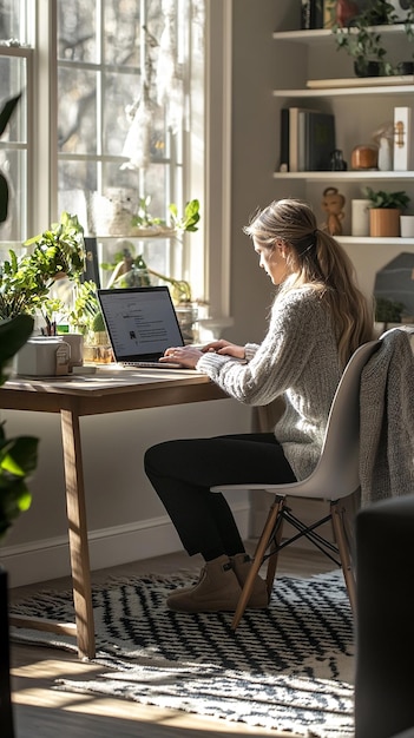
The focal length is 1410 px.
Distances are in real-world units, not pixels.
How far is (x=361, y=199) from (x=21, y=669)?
2476 millimetres

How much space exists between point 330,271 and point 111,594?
4.20 ft

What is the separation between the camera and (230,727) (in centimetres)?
327

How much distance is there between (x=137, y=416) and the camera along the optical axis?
197 inches

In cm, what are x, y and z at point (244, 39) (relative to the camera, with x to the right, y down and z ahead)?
(14, -124, 527)

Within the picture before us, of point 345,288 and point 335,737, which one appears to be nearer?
point 335,737

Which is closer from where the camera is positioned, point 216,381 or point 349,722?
point 349,722

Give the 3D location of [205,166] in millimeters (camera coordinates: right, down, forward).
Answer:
(-4, -747, 5191)

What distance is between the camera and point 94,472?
484 cm

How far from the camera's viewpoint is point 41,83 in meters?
4.55

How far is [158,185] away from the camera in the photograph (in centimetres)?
518

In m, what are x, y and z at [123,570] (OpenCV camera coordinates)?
(-0.29, 0.70, 4.88)

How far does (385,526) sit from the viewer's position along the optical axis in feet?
8.16

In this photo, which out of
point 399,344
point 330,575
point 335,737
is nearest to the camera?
point 335,737

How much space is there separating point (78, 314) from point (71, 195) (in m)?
0.54

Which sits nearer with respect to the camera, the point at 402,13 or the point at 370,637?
the point at 370,637

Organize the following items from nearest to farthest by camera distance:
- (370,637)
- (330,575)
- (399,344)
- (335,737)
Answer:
1. (370,637)
2. (335,737)
3. (399,344)
4. (330,575)

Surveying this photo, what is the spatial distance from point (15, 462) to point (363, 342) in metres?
1.97

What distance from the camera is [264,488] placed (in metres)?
3.96

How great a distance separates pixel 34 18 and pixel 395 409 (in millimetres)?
1804

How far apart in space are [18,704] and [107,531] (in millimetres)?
1499

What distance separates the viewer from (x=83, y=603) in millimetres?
3830

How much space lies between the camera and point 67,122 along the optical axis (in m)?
4.77
